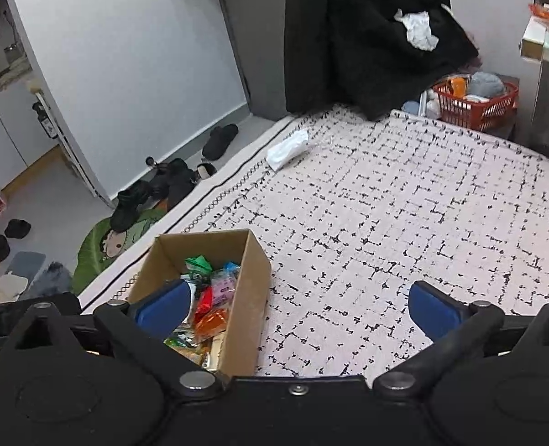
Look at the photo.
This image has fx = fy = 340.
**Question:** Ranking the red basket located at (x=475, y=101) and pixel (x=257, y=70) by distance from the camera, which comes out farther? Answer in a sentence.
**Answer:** Looking at the red basket located at (x=475, y=101) and pixel (x=257, y=70), the one further back is pixel (x=257, y=70).

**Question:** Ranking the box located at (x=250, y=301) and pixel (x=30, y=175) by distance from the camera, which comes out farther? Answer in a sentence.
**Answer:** Looking at the box located at (x=250, y=301) and pixel (x=30, y=175), the one further back is pixel (x=30, y=175).

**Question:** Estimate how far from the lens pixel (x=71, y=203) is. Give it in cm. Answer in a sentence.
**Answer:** The range from the camera to pixel (x=71, y=203) is 167.1 cm.

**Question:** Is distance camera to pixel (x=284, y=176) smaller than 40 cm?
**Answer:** No.

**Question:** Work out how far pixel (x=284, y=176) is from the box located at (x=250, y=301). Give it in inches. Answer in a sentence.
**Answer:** The direct distance between pixel (x=284, y=176) and the box located at (x=250, y=301) works out to 12.1 in.

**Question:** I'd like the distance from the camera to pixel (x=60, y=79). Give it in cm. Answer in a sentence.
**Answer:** The distance between the lens and pixel (x=60, y=79) is 108.3 cm.

